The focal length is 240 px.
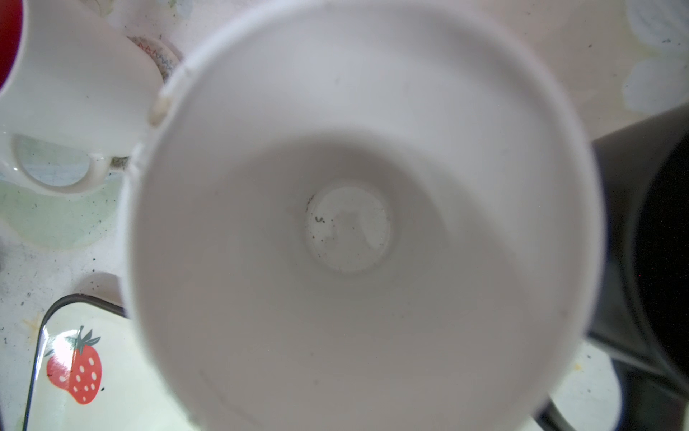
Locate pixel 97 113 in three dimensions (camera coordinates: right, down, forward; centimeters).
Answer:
(-14.8, -6.7, 14.9)

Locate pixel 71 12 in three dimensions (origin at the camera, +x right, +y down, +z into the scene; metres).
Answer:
(-0.143, -0.109, 0.131)

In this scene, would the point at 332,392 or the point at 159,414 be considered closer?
the point at 332,392

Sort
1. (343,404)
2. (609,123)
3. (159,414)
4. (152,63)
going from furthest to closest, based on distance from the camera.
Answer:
(159,414) > (152,63) > (609,123) > (343,404)

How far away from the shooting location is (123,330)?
0.206 metres

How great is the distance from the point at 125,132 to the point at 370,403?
0.220m

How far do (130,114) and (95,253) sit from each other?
0.423 ft

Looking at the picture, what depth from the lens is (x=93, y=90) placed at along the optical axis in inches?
5.60

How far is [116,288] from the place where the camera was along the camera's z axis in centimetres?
21.2

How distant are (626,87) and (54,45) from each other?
0.323 m

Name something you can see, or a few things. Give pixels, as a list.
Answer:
- black cup [652, 242]

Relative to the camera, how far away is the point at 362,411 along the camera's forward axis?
64mm

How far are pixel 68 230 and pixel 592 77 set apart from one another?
0.423 metres

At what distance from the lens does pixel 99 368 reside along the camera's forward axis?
8.36 inches

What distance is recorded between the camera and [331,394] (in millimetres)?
71

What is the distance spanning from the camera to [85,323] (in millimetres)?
211

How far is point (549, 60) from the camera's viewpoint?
15.7 cm

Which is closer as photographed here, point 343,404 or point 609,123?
point 343,404
